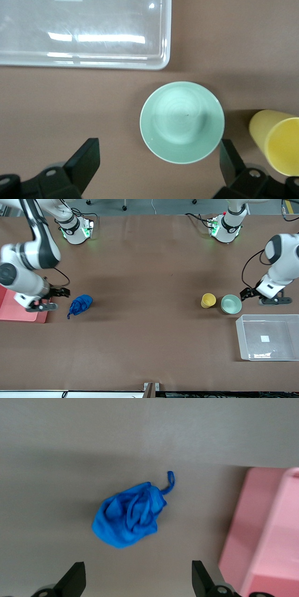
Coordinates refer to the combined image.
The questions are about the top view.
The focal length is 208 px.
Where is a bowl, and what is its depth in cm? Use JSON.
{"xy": [181, 122], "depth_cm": 33.1}
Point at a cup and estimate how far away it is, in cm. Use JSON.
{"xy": [288, 141], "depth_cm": 30.3}
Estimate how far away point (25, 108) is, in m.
0.329
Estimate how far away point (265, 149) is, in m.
0.256
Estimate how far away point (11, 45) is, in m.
0.325
